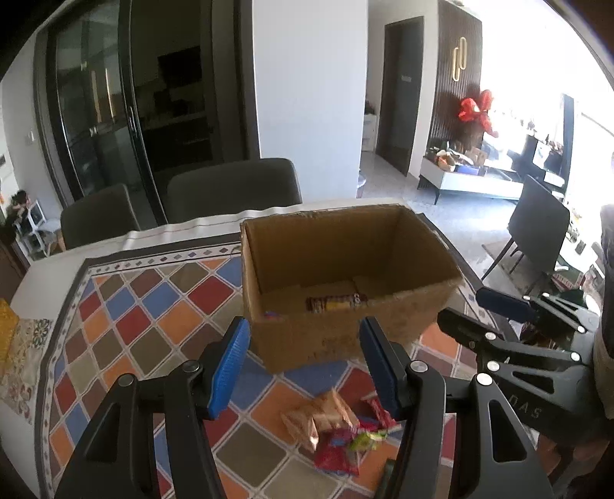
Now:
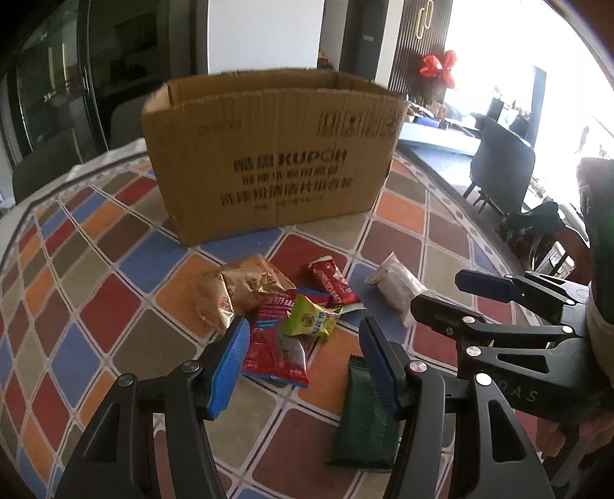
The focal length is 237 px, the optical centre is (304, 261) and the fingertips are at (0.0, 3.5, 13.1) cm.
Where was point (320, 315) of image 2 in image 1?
[373, 441]
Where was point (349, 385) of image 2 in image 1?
[384, 474]
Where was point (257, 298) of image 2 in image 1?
[333, 429]
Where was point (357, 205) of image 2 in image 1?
[407, 335]
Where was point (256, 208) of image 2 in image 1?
[328, 352]
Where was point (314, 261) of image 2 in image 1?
[372, 396]
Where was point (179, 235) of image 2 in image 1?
[264, 361]
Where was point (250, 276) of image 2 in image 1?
[331, 418]
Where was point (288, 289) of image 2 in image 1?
[355, 424]
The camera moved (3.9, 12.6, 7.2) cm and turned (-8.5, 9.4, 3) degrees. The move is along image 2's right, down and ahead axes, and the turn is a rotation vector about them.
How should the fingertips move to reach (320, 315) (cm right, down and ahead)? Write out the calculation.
Match in image 1: (373, 441)
Lens distortion: too large to triangulate
Depth ~ 16.2 cm
Right of the camera = (x - centre x) * depth / focal length = (320 - 304) * 16.2 / 237 = 1.1 cm
Down from the camera = (y - centre y) * depth / focal length = (315 - 261) * 16.2 / 237 = 3.7 cm
Offset = (right, down, depth) - fingertips = (1.1, 3.7, 16.2) - (0.0, 3.5, 13.1) = (1.1, 0.2, 3.1) cm
Would closing now pinch that exact spot? no
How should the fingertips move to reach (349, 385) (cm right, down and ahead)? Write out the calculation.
Match in image 1: (384, 474)
Lens distortion: too large to triangulate
Depth ~ 15.4 cm
Right of the camera ~ 3.3 cm
Down from the camera ~ 9.1 cm
Offset = (right, down, depth) - fingertips = (3.3, 9.1, 15.4) - (0.0, 3.5, 13.1) = (3.3, 5.6, 2.3) cm
Would closing now pinch that exact spot? no
